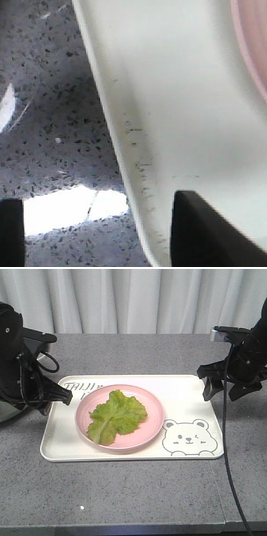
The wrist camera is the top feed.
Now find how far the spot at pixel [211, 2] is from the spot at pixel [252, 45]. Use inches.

Close to 1 in.

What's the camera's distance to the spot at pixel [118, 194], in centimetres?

It's roughly 20 cm from the lens.

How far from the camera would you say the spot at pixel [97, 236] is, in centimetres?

It's about 20 cm away.

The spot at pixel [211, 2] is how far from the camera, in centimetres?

Looks like 19 cm.

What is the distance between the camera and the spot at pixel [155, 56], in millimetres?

I'd estimate 196 mm.

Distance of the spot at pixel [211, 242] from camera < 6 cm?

no

